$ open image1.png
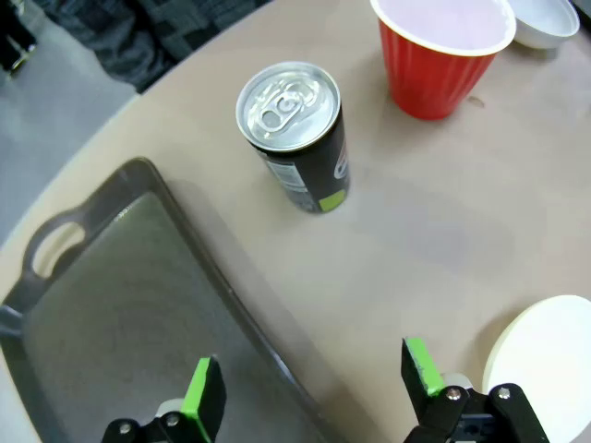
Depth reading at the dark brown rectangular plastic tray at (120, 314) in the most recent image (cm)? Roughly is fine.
24 cm
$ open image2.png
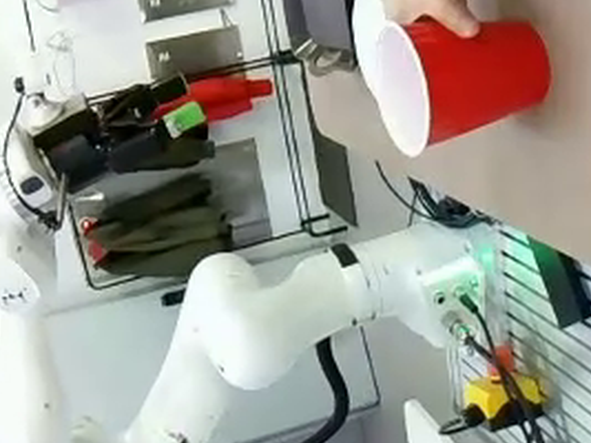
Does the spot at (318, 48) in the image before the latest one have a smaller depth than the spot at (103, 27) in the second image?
Yep
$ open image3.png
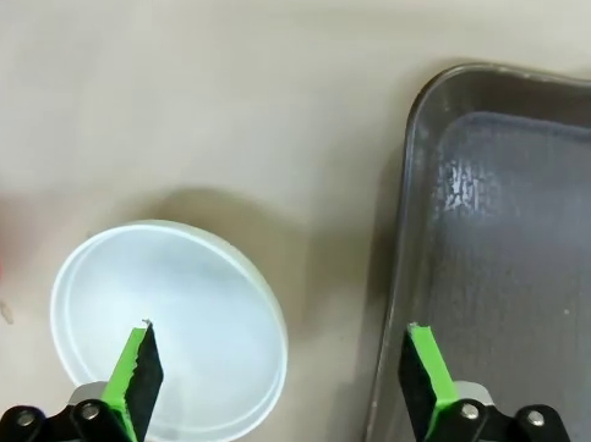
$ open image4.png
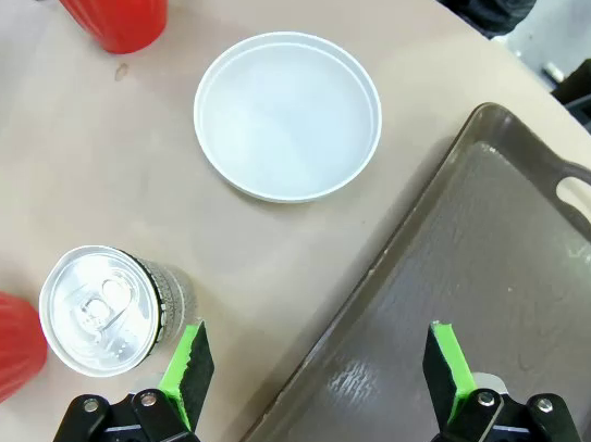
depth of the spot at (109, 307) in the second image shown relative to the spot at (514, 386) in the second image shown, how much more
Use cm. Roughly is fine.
370 cm
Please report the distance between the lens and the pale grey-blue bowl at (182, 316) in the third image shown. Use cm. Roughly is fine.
23 cm
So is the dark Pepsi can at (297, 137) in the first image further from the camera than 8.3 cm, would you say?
Yep
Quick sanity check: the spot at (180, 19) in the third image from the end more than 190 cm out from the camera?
Yep
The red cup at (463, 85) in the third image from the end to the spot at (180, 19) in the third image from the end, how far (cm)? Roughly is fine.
397 cm
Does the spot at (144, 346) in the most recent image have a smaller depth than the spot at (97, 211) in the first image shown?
Yep
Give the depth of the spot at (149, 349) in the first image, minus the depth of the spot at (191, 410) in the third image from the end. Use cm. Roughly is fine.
-80 cm
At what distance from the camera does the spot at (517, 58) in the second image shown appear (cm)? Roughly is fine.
54 cm
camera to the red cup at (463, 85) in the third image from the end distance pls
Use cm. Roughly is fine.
53 cm
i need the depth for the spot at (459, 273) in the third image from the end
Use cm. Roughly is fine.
106 cm
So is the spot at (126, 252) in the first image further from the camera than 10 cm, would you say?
Yep
